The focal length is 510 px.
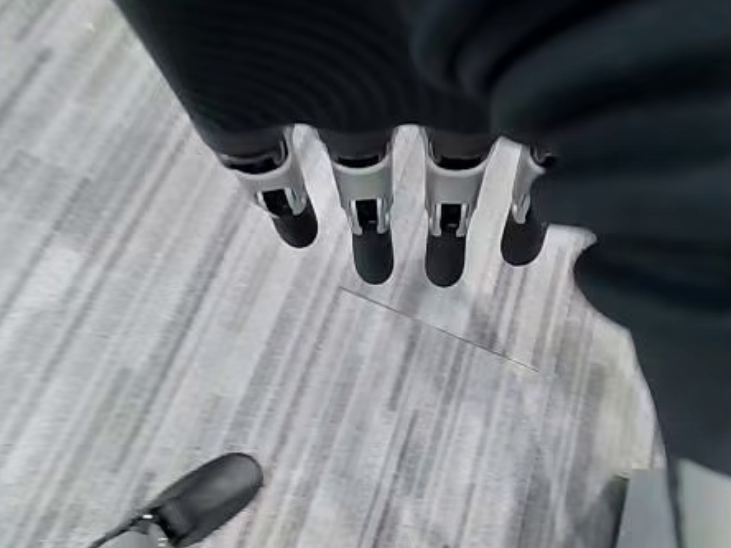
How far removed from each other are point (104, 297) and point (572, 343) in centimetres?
57.3

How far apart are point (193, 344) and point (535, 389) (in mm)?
423

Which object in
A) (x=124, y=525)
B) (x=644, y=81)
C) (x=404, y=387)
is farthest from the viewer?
(x=404, y=387)

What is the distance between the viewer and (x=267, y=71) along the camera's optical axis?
0.069m

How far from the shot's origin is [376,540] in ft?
1.758

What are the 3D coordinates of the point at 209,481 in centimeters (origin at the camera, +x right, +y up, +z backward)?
(-15.2, -20.4, -50.2)

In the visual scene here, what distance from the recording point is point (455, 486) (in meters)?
0.578

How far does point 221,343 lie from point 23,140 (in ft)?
0.936

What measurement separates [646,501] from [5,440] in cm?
67.0

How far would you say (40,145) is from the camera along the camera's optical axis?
0.597m

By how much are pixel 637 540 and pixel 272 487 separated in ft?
1.377

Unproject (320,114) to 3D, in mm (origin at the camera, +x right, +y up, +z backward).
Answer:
(-6, 21, -75)

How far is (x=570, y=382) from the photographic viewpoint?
26.29 inches

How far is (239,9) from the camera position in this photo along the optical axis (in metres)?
0.061

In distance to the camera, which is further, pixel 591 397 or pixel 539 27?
pixel 591 397

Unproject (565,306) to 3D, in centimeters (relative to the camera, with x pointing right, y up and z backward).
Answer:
(28.5, -4.6, -70.8)

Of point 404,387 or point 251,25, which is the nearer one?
point 251,25

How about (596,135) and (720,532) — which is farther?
(720,532)

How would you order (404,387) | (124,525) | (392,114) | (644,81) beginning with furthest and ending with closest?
(404,387)
(124,525)
(392,114)
(644,81)

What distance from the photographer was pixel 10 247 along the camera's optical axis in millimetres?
552

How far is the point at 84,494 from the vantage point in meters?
0.492

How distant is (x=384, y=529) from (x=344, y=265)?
310mm

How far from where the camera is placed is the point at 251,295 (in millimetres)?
595
